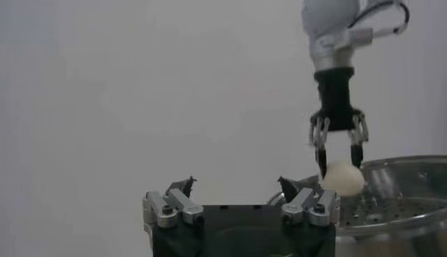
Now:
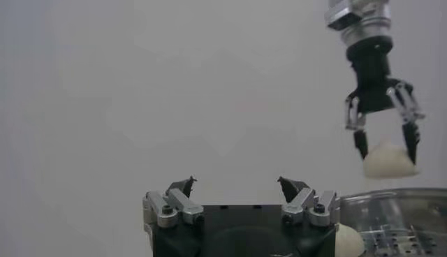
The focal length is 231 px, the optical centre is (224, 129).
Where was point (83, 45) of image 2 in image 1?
[73, 27]
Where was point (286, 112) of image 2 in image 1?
[281, 89]
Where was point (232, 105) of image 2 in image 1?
[227, 84]
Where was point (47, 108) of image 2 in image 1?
[41, 93]
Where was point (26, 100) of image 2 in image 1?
[19, 86]
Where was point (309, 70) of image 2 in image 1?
[304, 47]
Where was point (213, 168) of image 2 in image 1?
[210, 147]
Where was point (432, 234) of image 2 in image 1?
[420, 199]
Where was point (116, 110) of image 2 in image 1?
[112, 93]
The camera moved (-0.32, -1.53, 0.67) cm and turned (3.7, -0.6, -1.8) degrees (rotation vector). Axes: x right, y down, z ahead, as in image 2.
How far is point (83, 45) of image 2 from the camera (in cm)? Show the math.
Match in image 1: (73, 27)
Lens distortion: small
Corrected for the turn = (73, 27) rotated by (-3.7, 0.6, 1.8) degrees = (83, 41)
Parallax in y = 41 − 45 = -4 px, too small to triangulate
Depth ≈ 58.1 cm
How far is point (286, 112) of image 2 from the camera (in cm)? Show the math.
Match in image 1: (281, 89)
Lens distortion: small
Corrected for the turn = (281, 89) rotated by (-3.7, 0.6, 1.8) degrees = (284, 106)
Parallax in y = 106 − 112 = -6 px, too small to triangulate
Depth ≈ 63.8 cm
